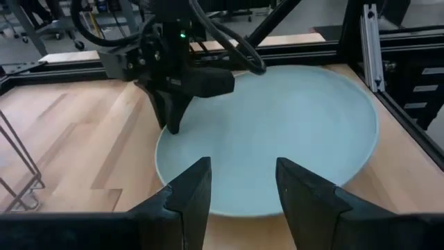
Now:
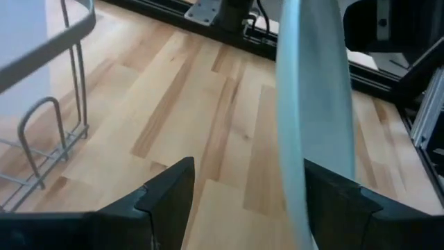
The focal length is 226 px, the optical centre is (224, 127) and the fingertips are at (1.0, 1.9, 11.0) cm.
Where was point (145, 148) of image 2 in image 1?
[103, 181]
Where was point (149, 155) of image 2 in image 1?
[107, 185]
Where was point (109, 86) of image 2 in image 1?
[74, 141]
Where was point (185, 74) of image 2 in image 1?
[138, 112]
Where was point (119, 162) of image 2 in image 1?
[80, 199]
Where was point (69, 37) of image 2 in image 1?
out of view
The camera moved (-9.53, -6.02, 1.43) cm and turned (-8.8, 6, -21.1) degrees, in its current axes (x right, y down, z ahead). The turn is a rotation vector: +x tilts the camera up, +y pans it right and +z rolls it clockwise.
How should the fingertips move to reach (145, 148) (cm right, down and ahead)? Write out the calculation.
In image 1: (103, 181)
Lens distortion: small
Corrected for the turn = (103, 181) rotated by (8.8, -6, 21.1) degrees = (67, 95)
Shift in x = 67 − 145 = -78 px
Pixels from centre = 67 − 224 = -157 px
Depth = (focal length × move right − pixels from centre × move ahead) / shift = (226 × (-9.53) − (-157) × 1.43) / (-78) = (-2153.78 − (-224.51)) / (-78) = -1929.27 / (-78) = 24.7 cm
Right of the camera = (x − centre x) × depth / focal length = (145 − 224) × 24.7 / 226 = -8.6 cm
Down from the camera = (y − centre y) × depth / focal length = (148 − 127) × 24.7 / 226 = 2.3 cm
Offset = (right, down, depth) − fingertips = (-8.6, 2.3, 24.7) − (1.0, 1.9, 11.0) = (-9.6, 0.4, 13.7) cm
Would the fingertips close on that exact spot? no
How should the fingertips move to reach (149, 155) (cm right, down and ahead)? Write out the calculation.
In image 1: (107, 185)
Lens distortion: small
Corrected for the turn = (107, 185) rotated by (8.8, -6, 21.1) degrees = (70, 100)
Shift in x = 70 − 149 = -79 px
Pixels from centre = 70 − 224 = -154 px
Depth = (focal length × move right − pixels from centre × move ahead) / shift = (226 × (-9.53) − (-154) × 1.43) / (-79) = (-2153.78 − (-220.22)) / (-79) = -1933.56 / (-79) = 24.5 cm
Right of the camera = (x − centre x) × depth / focal length = (149 − 224) × 24.5 / 226 = -8.1 cm
Down from the camera = (y − centre y) × depth / focal length = (155 − 127) × 24.5 / 226 = 3.0 cm
Offset = (right, down, depth) − fingertips = (-8.1, 3.0, 24.5) − (1.0, 1.9, 11.0) = (-9.1, 1.1, 13.5) cm
Would the fingertips close on that exact spot? no
